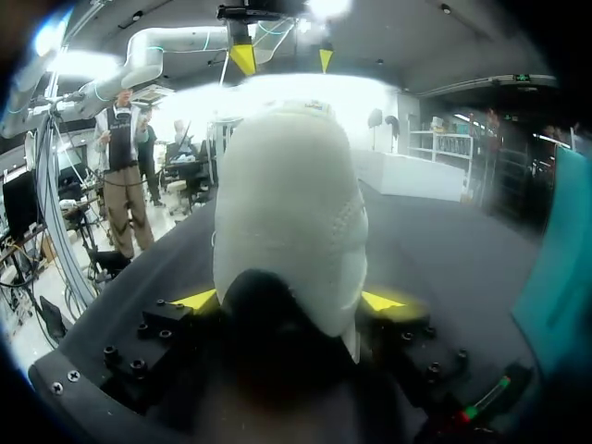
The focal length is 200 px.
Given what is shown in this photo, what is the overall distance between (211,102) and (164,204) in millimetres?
2813

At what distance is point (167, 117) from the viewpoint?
150.09 inches

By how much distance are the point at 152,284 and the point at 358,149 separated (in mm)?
685

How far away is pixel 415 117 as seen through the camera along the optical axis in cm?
399.2

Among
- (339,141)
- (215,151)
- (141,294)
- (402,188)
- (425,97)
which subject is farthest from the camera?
(425,97)

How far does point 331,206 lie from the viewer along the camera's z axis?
6.7cm

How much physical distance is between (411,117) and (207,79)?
543.9 centimetres

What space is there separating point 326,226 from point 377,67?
5764 millimetres

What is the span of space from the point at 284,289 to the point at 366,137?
511.0 cm

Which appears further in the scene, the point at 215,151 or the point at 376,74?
the point at 376,74

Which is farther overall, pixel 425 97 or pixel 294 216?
pixel 425 97

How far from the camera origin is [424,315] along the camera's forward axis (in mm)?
64

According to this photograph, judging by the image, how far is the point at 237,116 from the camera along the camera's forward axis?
1656 mm

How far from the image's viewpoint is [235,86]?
376.5 centimetres

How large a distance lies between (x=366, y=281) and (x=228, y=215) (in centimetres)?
13.5

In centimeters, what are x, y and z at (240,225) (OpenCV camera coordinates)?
(-1.7, 0.0, 6.7)

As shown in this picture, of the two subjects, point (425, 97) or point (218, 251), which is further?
point (425, 97)

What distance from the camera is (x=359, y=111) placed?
4061mm

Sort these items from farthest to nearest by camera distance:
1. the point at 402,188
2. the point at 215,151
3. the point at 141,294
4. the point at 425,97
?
the point at 425,97 → the point at 215,151 → the point at 402,188 → the point at 141,294

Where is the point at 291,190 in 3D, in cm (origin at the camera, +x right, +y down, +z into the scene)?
(0.1, -1.1, 6.5)

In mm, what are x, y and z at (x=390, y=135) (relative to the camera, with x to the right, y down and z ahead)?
(2613, -2307, 4213)

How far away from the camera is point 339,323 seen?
7.6 cm

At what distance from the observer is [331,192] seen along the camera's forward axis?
66mm
